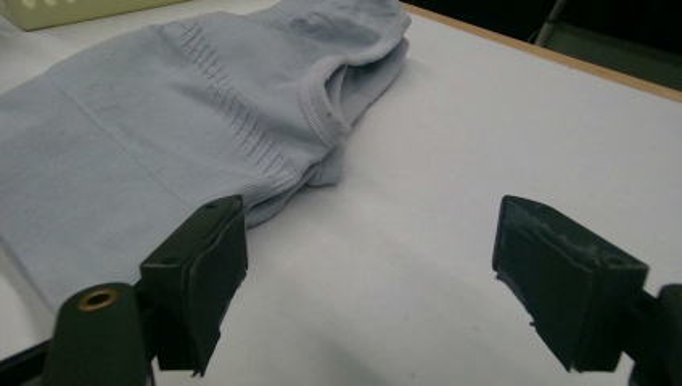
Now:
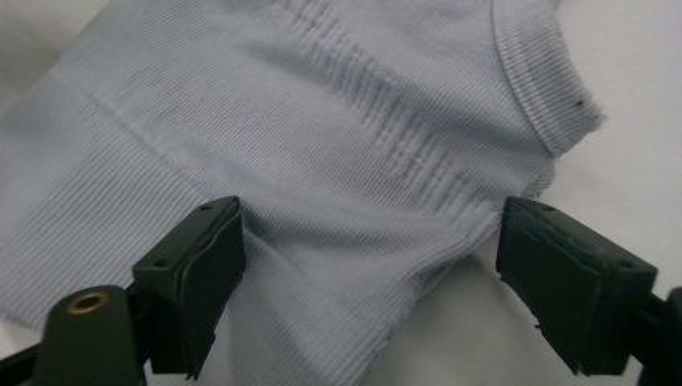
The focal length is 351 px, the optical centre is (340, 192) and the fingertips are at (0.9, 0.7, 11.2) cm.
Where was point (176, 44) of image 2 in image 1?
[127, 75]
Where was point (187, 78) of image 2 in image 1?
[129, 93]
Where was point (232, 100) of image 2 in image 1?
[155, 109]
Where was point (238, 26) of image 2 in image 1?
[170, 73]
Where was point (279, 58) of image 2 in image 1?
[189, 91]
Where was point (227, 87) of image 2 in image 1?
[155, 99]
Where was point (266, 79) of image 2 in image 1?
[179, 101]
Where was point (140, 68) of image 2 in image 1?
[100, 82]
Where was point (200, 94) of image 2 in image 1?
[135, 102]
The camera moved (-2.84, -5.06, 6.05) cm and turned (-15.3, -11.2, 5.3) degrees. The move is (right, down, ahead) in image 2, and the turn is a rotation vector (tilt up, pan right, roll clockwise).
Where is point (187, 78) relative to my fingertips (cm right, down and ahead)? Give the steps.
Same point in image 1: (129, 93)
Lens distortion: small
Corrected for the turn = (129, 93) rotated by (15.3, 11.2, -5.3) degrees = (185, 15)
Disparity in y = 15 - 78 = -63 px
Pixels from centre = 15 - 192 = -177 px
Depth = (focal length * move down - pixels from centre * move ahead) / disparity = (351 * (-5.06) - (-177) * 6.05) / (-63) = (-1776.06 - (-1070.85)) / (-63) = -705.21 / (-63) = 11.2 cm
Right of the camera = (x - centre x) * depth / focal length = (187 - 340) * 11.2 / 351 = -4.9 cm
Down from the camera = (y - centre y) * depth / focal length = (78 - 192) * 11.2 / 351 = -3.6 cm
From the fingertips = (right, down, depth) - fingertips = (-4.9, -3.6, 11.2) - (0.9, 0.7, 11.2) = (-5.8, -4.3, 0.0) cm
If I closed now, would that point be between the fingertips? no
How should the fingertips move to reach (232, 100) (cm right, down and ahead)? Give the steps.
Same point in image 1: (155, 109)
Lens distortion: small
Corrected for the turn = (155, 109) rotated by (15.3, 11.2, -5.3) degrees = (212, 28)
Disparity in y = 28 - 100 = -72 px
Pixels from centre = 28 - 192 = -164 px
Depth = (focal length * move down - pixels from centre * move ahead) / disparity = (351 * (-5.06) - (-164) * 6.05) / (-72) = (-1776.06 - (-992.2)) / (-72) = -783.86 / (-72) = 10.9 cm
Right of the camera = (x - centre x) * depth / focal length = (232 - 340) * 10.9 / 351 = -3.4 cm
Down from the camera = (y - centre y) * depth / focal length = (100 - 192) * 10.9 / 351 = -2.9 cm
From the fingertips = (right, down, depth) - fingertips = (-3.4, -2.9, 10.9) - (0.9, 0.7, 11.2) = (-4.3, -3.6, -0.3) cm
If I closed now, would that point be between the fingertips? no
